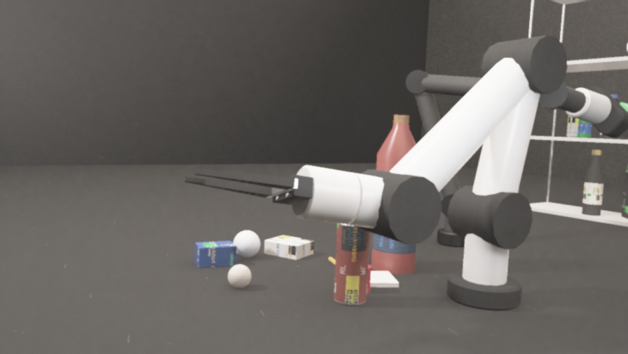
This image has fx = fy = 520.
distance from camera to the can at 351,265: 82 centimeters
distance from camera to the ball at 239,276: 88 centimeters
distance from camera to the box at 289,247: 111 centimeters
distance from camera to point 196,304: 81 centimeters
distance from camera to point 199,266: 101 centimeters
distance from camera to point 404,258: 103 centimeters
